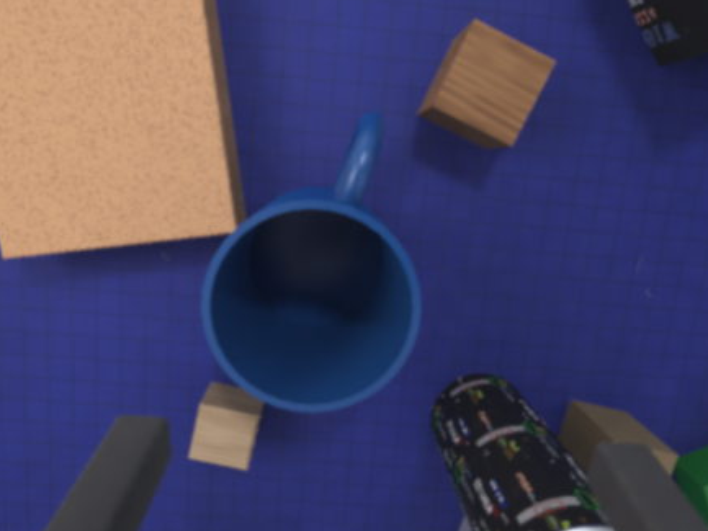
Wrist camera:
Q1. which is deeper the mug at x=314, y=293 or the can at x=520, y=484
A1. the mug

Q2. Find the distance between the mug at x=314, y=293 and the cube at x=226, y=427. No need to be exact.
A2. around 8 cm

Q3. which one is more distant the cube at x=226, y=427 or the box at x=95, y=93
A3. the cube

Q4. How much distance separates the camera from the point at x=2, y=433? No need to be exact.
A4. around 29 cm

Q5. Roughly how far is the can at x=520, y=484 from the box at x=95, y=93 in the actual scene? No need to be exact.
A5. around 24 cm

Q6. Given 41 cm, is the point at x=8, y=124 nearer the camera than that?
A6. yes

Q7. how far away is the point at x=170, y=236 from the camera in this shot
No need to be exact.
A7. around 24 cm

